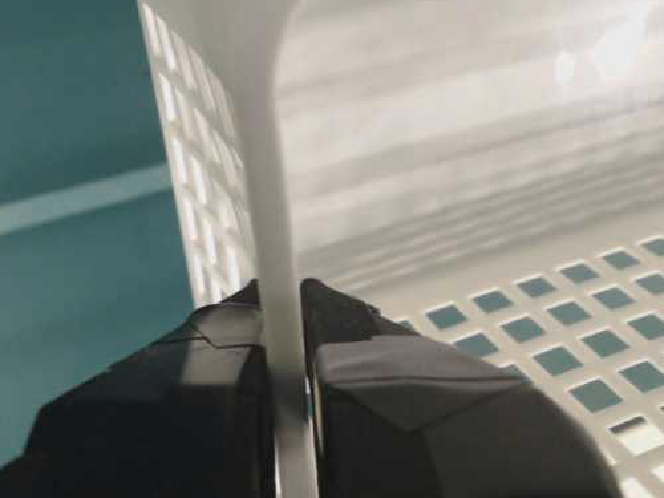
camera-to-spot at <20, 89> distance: 364 millimetres.
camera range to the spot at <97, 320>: 418 millimetres.
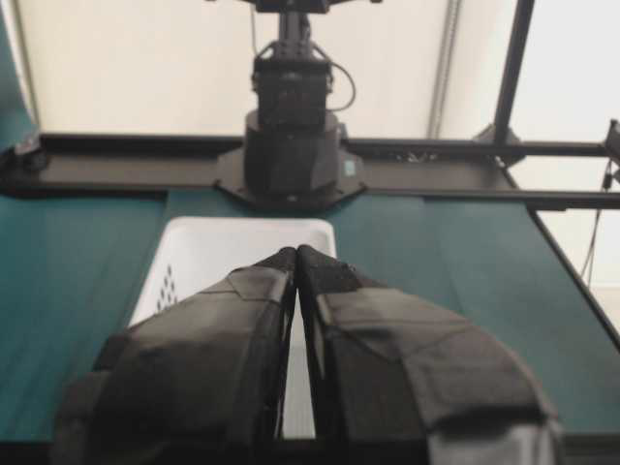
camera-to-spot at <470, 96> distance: 1192 millimetres.
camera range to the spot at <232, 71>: 1161 millimetres.
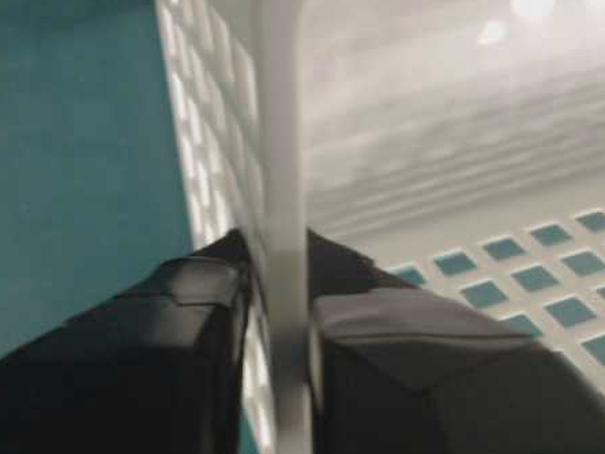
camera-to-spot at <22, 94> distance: 209 millimetres.
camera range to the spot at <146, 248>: 239 millimetres.
